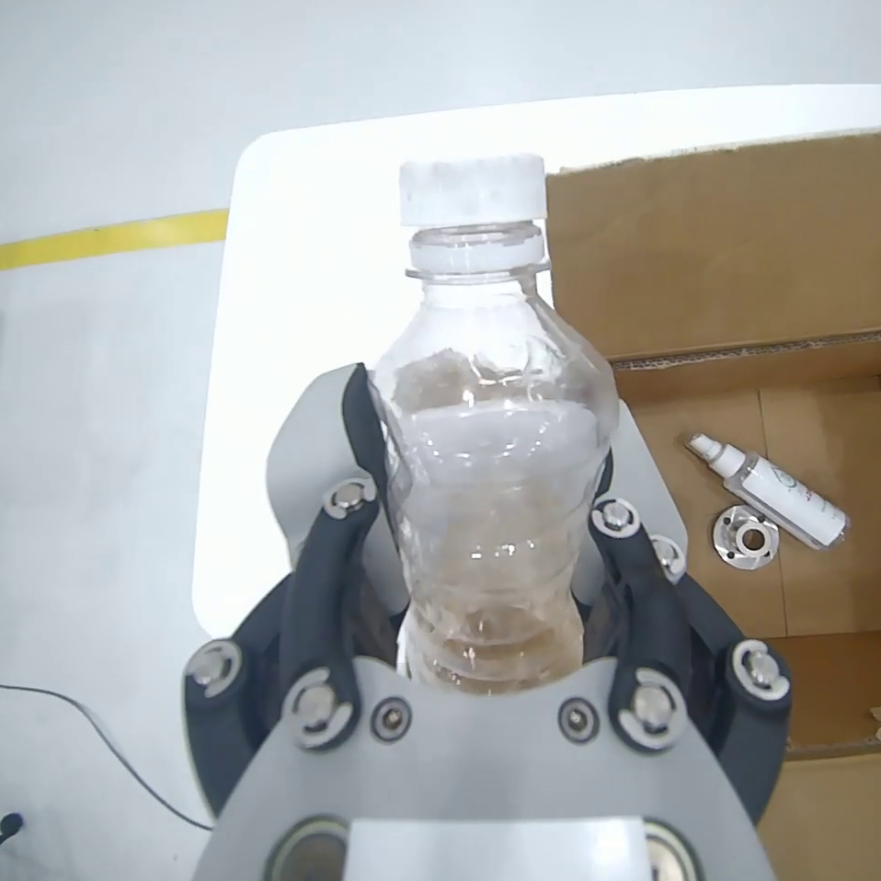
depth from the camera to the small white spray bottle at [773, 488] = 14.0 inches
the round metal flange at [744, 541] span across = 2.2 inches
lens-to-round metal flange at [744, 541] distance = 14.9 inches
